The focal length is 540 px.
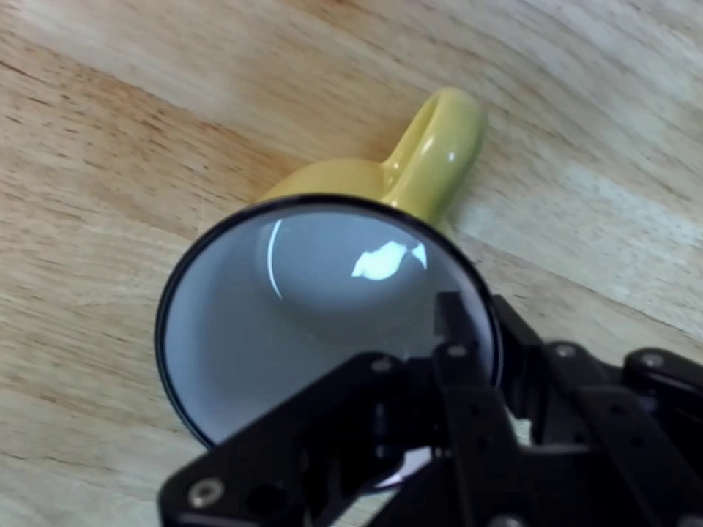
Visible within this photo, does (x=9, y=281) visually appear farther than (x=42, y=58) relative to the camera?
Yes

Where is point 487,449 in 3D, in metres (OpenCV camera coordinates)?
(0.022, 0.030, 0.086)

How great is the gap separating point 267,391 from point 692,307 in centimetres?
19.1

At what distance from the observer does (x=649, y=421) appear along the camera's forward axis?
9.1 cm

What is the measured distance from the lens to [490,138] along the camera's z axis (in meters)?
0.209

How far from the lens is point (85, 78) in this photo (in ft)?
0.677

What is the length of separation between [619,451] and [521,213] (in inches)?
5.87

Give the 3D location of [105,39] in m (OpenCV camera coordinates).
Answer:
(-0.089, -0.081, 0.201)

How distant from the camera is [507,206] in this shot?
8.67 inches

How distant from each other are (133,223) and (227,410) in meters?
0.100

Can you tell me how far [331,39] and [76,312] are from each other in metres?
0.162

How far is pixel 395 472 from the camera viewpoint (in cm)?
12.2

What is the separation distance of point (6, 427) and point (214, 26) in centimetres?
21.9

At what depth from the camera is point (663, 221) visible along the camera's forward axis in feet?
0.723

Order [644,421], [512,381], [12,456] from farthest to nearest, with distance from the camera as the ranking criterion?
[12,456] → [512,381] → [644,421]

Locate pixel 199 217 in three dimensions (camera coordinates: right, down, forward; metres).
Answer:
(-0.063, -0.019, 0.227)

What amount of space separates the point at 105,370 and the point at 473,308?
18.8 centimetres

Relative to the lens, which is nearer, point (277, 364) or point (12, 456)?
point (277, 364)

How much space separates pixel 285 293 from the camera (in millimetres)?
209

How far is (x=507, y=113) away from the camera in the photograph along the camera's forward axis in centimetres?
20.5

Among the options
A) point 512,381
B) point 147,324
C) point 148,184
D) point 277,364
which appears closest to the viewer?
point 512,381

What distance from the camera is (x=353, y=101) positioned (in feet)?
0.675
